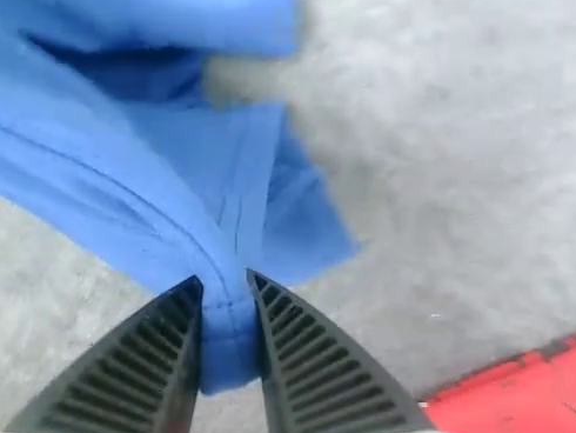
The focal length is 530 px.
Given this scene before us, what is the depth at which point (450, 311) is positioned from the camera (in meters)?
0.34

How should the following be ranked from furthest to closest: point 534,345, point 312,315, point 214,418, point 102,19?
point 534,345, point 214,418, point 102,19, point 312,315

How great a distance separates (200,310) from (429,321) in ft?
0.80

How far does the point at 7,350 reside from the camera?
0.889 ft

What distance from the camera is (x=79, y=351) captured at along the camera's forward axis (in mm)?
280

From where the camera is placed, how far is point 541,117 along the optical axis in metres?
0.35

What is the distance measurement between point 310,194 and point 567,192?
0.18 m

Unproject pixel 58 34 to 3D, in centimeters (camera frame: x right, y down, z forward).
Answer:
(-11.0, -8.7, 24.9)

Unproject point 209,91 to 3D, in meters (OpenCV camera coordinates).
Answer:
(-0.042, -0.068, 0.282)

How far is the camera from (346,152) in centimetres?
31.4

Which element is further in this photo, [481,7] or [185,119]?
[481,7]

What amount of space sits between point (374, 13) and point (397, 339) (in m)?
0.20

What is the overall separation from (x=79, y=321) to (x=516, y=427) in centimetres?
26.3

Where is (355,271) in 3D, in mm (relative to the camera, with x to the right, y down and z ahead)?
(40, 33, 319)

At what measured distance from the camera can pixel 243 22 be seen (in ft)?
0.87

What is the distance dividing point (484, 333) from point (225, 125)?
0.692ft

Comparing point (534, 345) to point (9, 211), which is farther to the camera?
point (534, 345)

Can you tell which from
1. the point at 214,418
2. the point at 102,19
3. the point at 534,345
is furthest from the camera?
the point at 534,345

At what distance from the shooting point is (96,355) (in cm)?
9.5

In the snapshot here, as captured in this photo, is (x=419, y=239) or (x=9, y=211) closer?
(x=9, y=211)

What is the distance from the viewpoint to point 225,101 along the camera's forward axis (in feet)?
0.95

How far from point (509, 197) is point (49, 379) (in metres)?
0.29

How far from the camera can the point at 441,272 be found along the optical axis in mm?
334
